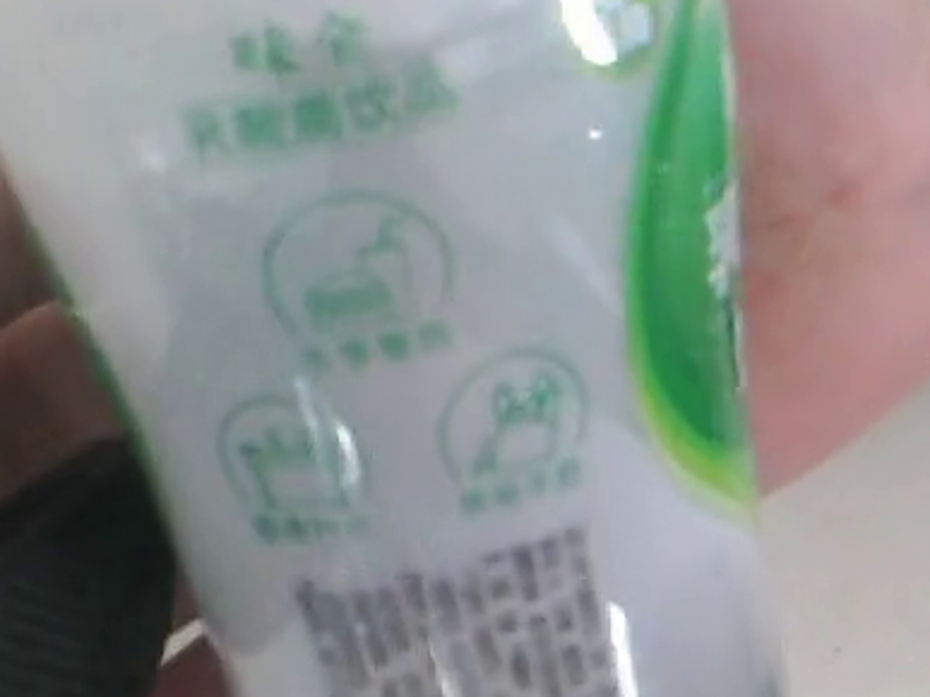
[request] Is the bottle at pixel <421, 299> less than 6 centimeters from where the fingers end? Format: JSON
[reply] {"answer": true}
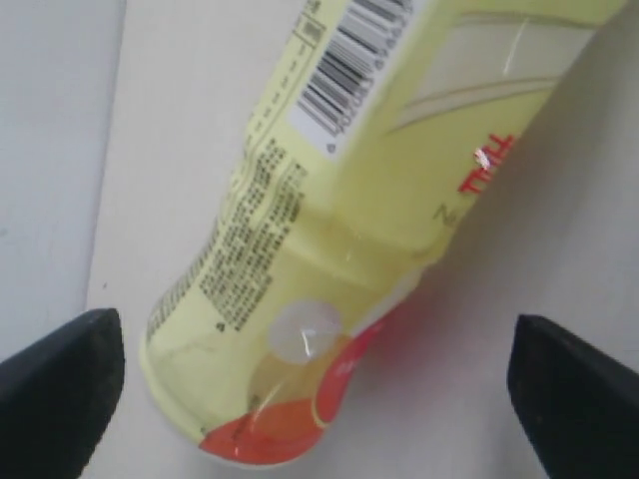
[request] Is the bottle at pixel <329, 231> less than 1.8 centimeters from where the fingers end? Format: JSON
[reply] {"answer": false}
